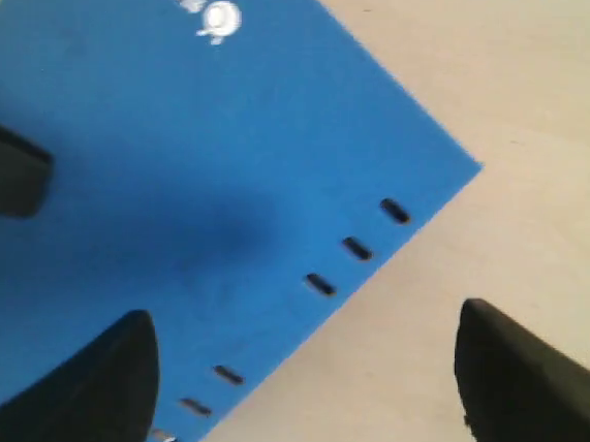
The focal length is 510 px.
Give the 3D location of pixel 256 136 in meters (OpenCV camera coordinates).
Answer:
(-0.011, -0.025, 0.148)

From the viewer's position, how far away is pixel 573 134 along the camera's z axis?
23.1 cm

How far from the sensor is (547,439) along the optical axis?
0.225ft

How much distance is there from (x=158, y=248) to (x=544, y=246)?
16.5 centimetres

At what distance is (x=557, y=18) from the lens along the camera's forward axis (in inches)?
9.71

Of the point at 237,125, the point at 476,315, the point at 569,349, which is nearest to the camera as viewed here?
the point at 476,315

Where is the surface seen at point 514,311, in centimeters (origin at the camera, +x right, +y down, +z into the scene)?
(9.6, 3.9, 22.4)

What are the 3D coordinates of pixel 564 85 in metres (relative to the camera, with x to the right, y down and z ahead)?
(0.127, -0.064, 0.238)

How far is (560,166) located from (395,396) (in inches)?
5.04

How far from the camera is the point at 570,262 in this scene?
220 mm

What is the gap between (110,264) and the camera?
165 mm

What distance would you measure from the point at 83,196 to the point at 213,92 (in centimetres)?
5.3

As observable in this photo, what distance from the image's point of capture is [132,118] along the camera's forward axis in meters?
0.149

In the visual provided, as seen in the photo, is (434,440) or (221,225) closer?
(221,225)

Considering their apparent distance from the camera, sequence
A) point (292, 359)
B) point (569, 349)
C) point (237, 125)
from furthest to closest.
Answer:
point (292, 359)
point (569, 349)
point (237, 125)

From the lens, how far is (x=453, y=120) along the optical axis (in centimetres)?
25.3

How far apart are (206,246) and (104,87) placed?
55 millimetres

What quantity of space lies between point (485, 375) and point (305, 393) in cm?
16.8

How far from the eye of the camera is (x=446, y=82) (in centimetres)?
25.9

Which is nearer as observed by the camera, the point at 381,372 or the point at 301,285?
the point at 301,285

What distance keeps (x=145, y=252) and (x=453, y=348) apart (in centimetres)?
10.0

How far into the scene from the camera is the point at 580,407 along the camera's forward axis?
0.244ft

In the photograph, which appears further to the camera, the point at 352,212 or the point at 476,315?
the point at 352,212
